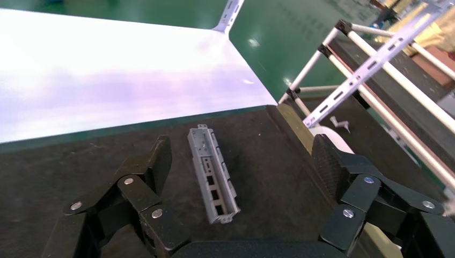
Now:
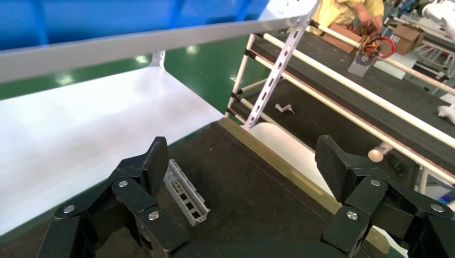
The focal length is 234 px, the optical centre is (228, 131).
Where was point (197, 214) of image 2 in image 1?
[220, 209]
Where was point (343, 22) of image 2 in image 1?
[445, 48]
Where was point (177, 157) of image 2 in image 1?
[217, 129]
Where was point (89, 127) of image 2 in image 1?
[132, 69]
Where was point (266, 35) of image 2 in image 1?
[352, 33]
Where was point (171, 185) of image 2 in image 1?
[200, 160]
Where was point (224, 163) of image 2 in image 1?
[271, 156]
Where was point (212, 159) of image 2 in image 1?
[258, 148]
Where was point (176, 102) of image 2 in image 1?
[231, 75]
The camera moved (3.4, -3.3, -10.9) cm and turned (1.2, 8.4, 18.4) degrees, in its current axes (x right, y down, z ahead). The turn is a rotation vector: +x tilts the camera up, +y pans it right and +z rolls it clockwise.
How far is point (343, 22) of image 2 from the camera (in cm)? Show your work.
Same point in image 1: (445, 48)
Lens distortion: small
With the camera's turn undone = (445, 48) rotated by (-1.2, -8.4, -18.4) degrees = (357, 10)
Shift in x = 357 - 343 = 14 px
Pixels from centre = 357 - 228 = 129 px
Depth = (focal length * move right - pixels from centre * move ahead) / shift = (234 * 3.4 - 129 * (-10.9)) / 14 = (795.6 - (-1406.1)) / 14 = 2201.7 / 14 = 157.3 cm
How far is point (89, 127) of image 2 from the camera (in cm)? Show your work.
Same point in image 1: (132, 69)
Lens distortion: small
With the camera's turn undone = (132, 69) rotated by (-1.2, -8.4, -18.4) degrees = (74, 111)
Shift in y = 111 - 127 = -16 px
Pixels from centre = 111 - 131 = -20 px
Depth = (focal length * move down - pixels from centre * move ahead) / shift = (234 * (-3.3) - (-20) * (-10.9)) / (-16) = (-772.2 - 218) / (-16) = -990.2 / (-16) = 61.9 cm
